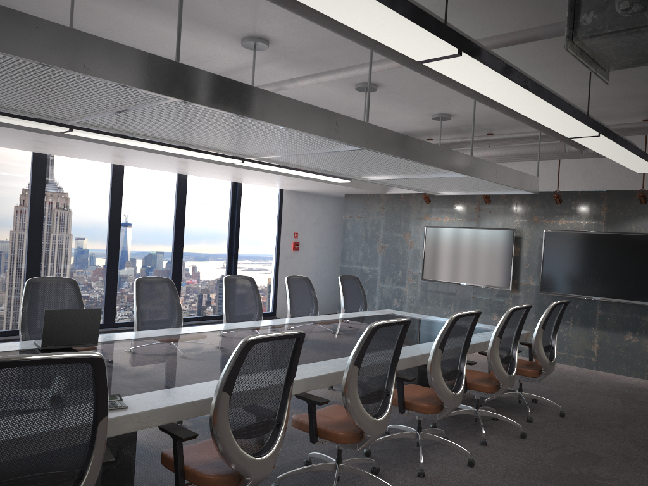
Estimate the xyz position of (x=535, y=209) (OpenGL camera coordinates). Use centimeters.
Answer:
(323, 51, -857)

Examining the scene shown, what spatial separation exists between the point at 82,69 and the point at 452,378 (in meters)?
3.13

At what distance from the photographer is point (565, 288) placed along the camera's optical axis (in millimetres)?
8109

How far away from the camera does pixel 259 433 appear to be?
273 cm

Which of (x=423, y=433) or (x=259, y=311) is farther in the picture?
(x=259, y=311)

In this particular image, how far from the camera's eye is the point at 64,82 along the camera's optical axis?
282 cm

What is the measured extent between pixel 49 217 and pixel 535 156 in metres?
6.59

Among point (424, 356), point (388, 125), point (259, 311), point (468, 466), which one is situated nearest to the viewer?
point (468, 466)

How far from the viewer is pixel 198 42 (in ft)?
17.0

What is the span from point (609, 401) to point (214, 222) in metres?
6.70

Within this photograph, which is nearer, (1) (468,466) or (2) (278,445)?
(2) (278,445)

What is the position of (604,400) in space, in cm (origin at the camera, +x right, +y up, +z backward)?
(313, -176, -626)

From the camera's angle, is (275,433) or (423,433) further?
(423,433)

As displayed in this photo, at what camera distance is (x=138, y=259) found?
29.3 ft

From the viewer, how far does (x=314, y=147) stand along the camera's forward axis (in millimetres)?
4328

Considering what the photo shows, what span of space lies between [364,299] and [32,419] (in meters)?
5.59

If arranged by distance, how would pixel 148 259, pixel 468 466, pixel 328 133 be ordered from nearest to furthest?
1. pixel 328 133
2. pixel 468 466
3. pixel 148 259

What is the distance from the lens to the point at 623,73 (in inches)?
210

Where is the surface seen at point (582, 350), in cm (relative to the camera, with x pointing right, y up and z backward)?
(370, -155, -804)

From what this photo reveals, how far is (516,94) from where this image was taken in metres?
3.04

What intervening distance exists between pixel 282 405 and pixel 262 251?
315 inches

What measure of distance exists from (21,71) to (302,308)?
4323 millimetres

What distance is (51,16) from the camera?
15.6ft
